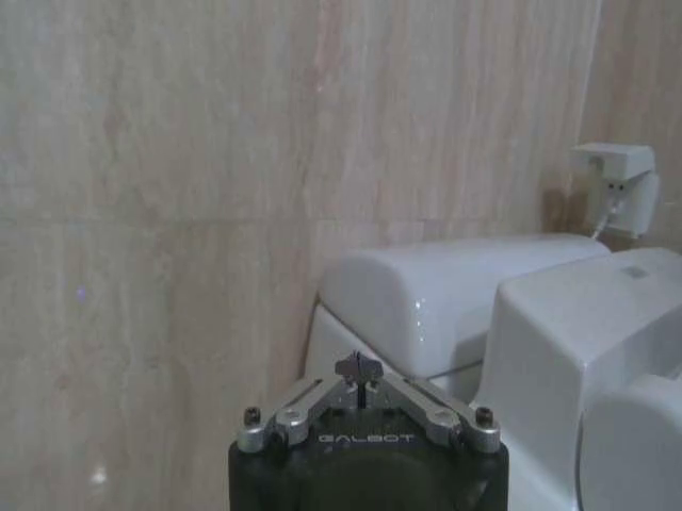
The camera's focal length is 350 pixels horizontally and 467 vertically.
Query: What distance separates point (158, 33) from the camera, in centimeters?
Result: 28.7 centimeters
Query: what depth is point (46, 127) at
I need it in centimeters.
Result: 25.6 centimeters
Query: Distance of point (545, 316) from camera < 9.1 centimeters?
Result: no
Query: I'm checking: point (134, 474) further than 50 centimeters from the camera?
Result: no
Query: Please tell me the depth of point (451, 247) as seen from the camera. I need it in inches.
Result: 15.2 inches
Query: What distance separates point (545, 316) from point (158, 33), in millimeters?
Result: 340 millimeters
